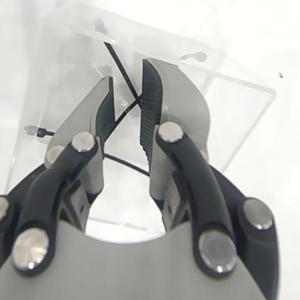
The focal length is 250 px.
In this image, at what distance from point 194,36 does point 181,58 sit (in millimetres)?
13

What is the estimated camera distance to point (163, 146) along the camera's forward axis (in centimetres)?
8.4

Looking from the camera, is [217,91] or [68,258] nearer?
[68,258]

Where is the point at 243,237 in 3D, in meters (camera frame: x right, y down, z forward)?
(0.023, 0.020, 0.074)

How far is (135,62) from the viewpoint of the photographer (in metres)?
0.127

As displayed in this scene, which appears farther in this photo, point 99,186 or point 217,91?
point 217,91

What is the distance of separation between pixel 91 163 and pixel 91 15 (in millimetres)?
73

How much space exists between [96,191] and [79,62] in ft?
0.226

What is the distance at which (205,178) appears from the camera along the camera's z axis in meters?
0.079

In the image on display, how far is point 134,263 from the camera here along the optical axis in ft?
0.222

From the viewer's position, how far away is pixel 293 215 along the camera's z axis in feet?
0.748

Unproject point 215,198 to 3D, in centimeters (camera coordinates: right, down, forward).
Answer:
(1.7, 1.2, 7.5)

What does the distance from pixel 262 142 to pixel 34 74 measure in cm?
15.0

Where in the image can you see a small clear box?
(239, 112)

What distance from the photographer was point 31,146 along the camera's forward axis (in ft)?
0.518

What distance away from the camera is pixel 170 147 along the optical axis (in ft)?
0.274

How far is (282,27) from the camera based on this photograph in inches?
4.82

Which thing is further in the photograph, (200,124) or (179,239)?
(200,124)
